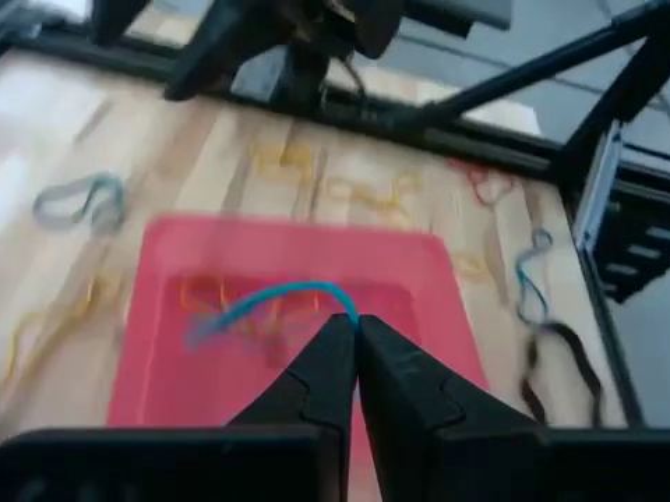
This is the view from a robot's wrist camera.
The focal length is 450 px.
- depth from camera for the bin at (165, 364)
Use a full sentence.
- From the viewpoint of this photo, the bin at (165, 364) is 13.7 in away.
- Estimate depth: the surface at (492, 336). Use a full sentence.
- In camera coordinates, the surface at (492, 336) has a depth of 17.2 in.
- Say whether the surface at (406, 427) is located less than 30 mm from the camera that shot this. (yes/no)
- no
